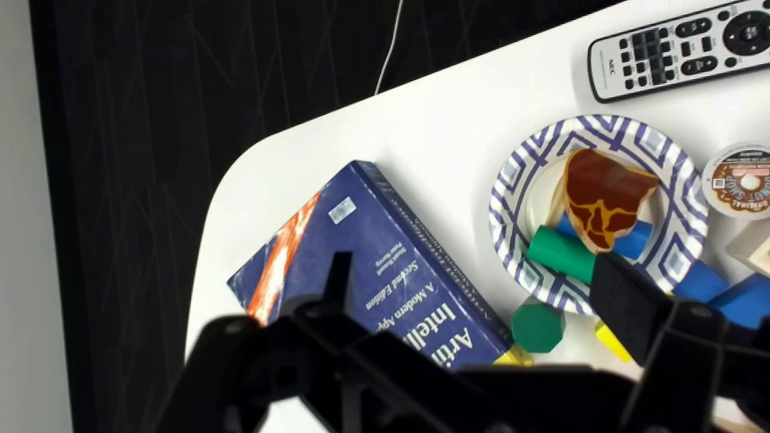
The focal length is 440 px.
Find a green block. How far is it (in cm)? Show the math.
Position in the image: (537, 326)
Endpoints: (525, 352), (547, 305)
Size in pixels = √((547 - 525)² + (352 - 305)²) = 52 px
True size ≈ 4.1 cm
Depth = focal length · true size / size in pixels = 440 · 4.1 / 52 = 34.7 cm
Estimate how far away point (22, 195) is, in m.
1.917
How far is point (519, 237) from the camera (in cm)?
37.6
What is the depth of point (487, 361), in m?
0.360
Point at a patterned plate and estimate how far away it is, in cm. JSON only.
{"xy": [511, 180], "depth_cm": 36.5}
